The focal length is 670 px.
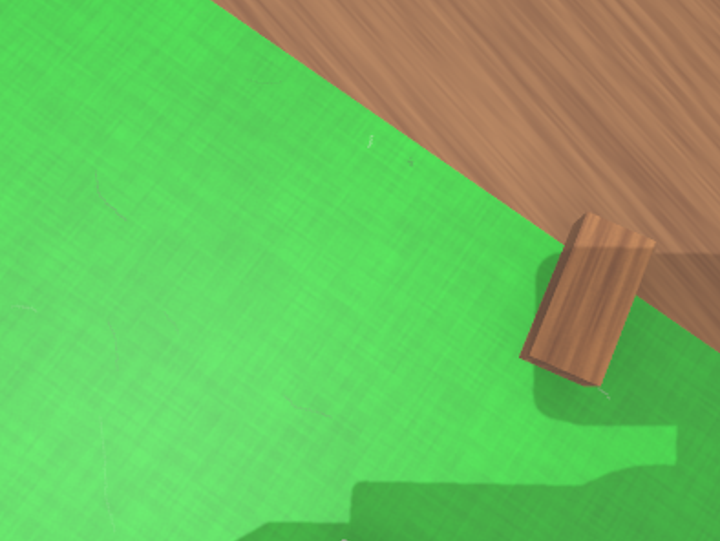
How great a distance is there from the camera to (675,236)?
0.579 ft

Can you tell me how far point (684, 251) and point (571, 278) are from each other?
0.039 metres

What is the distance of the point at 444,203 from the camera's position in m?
0.180

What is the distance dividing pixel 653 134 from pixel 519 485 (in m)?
0.103

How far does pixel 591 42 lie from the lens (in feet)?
0.614

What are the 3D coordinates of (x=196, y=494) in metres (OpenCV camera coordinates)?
(-0.040, 0.055, 0.169)

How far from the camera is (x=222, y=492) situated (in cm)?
16.9

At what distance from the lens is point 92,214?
182 millimetres

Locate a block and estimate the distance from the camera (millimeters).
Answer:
(587,300), 161 millimeters

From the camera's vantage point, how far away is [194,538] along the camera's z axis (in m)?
0.167

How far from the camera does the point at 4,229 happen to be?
0.599ft

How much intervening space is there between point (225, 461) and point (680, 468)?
0.117m

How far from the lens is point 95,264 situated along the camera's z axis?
180mm

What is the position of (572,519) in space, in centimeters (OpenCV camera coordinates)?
(5.4, 6.4, 16.4)
